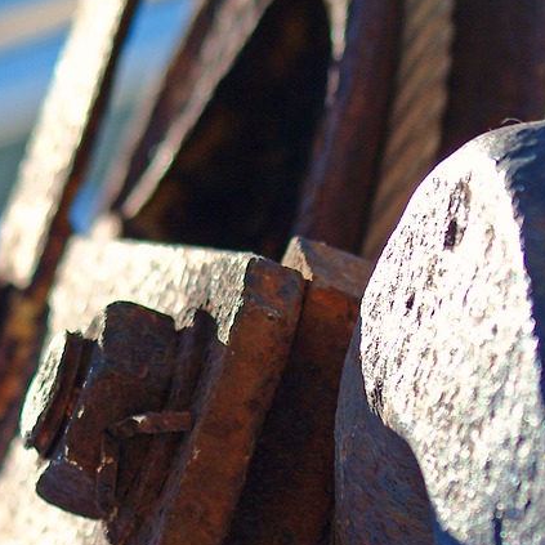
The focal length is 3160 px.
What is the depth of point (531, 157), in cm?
68.2
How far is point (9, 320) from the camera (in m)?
0.969
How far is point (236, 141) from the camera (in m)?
1.049
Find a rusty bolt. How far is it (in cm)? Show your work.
Location: (103, 409)
Edges: (67, 512), (139, 305)
Span in pixels = sqrt((139 - 67)**2 + (512 - 305)**2) = 219 px
Physical span ~ 5.5 cm
Distance = focal length * physical span / span in pixels = 3160 * 5.5 / 219 = 79.4 cm
